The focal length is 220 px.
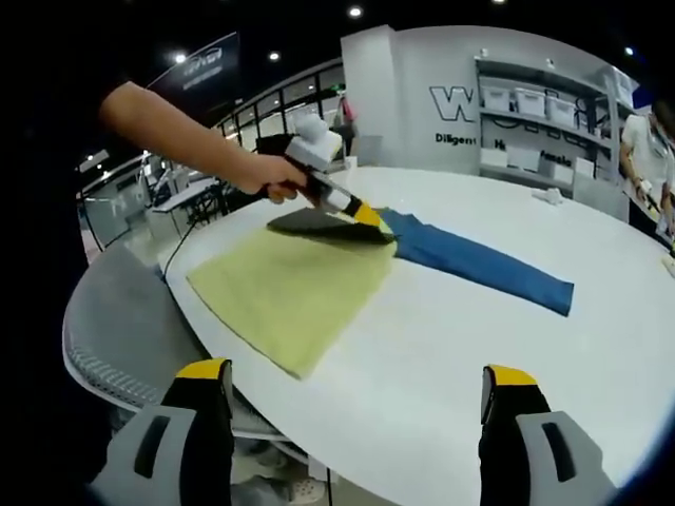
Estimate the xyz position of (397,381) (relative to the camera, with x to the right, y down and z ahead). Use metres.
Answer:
(0.043, 0.107, 0.179)

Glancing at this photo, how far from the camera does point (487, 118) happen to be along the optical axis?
1766mm

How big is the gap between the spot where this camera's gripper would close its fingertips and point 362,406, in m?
0.074

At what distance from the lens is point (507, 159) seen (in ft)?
5.356

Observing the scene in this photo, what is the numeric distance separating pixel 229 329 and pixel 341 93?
4021 millimetres

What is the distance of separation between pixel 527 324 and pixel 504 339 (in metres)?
0.047

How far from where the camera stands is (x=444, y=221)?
18.25 inches

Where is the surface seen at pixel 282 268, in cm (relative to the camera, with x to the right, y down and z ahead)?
(-11.4, 0.9, 36.4)

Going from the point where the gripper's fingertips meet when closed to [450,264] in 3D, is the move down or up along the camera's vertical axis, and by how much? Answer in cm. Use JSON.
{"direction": "up", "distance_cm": 5.4}

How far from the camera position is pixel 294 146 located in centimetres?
27.7

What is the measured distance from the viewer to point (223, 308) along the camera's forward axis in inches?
11.32

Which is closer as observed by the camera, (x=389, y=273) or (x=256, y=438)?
(x=256, y=438)

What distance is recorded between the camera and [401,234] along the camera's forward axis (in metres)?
0.417

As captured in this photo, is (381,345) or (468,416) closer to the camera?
(468,416)

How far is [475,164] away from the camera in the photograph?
215.4 centimetres

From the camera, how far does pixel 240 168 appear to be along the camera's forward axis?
0.275 metres

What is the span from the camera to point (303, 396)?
0.568 feet

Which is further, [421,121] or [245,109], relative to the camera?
[245,109]

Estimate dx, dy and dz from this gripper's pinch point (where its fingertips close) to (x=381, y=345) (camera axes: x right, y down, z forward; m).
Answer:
(0.021, 0.029, 0.090)

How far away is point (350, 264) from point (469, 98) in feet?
8.973

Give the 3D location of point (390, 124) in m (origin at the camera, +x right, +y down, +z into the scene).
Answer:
(0.488, -1.649, 2.264)

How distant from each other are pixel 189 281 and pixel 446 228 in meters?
0.542

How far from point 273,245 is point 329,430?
1.227 feet

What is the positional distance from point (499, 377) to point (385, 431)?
11.1cm

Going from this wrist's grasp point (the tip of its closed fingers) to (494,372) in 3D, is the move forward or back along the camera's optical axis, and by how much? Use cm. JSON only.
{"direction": "back", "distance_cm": 4.8}

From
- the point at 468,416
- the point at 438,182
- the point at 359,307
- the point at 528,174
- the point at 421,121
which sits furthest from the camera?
the point at 421,121

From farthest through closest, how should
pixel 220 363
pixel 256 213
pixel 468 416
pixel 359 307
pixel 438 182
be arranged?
pixel 438 182
pixel 256 213
pixel 359 307
pixel 468 416
pixel 220 363
